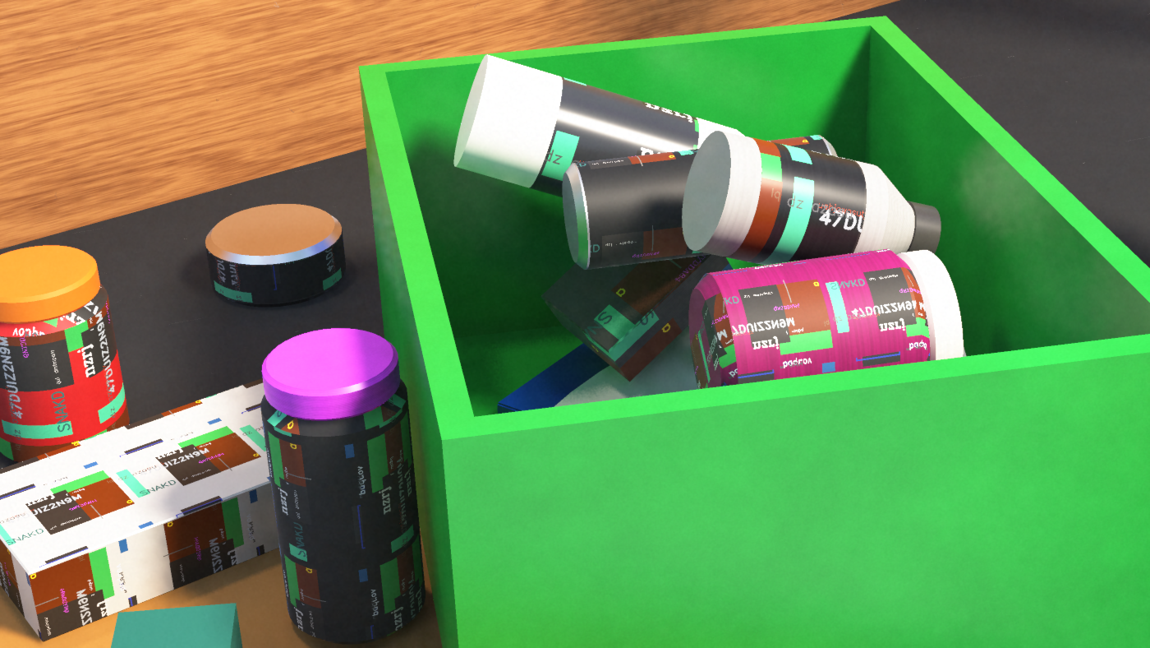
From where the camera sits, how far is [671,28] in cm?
147.9

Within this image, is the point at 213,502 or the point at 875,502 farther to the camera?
the point at 213,502

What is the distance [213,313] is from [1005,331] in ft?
1.620

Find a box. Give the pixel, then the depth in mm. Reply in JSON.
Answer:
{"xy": [629, 307], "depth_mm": 966}

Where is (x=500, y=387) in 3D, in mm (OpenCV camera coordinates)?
(-41, 35, 1026)

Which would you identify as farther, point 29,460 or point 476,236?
point 476,236

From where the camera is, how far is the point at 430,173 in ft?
3.376

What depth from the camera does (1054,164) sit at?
1.286 m

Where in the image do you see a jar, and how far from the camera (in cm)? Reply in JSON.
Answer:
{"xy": [343, 484], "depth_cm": 78.5}

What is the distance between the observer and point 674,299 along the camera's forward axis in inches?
37.97

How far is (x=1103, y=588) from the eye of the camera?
0.745 metres

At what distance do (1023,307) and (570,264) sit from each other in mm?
300

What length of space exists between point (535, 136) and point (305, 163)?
1.437 feet

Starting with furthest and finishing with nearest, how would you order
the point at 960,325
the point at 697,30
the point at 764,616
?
the point at 697,30 > the point at 960,325 > the point at 764,616

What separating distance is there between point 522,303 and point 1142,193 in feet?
1.467

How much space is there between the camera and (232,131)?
129.0cm

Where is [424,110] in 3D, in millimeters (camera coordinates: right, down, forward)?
(-83, -117, 1011)

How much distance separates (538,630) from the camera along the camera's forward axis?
27.73 inches

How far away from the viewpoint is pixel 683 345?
3.235ft
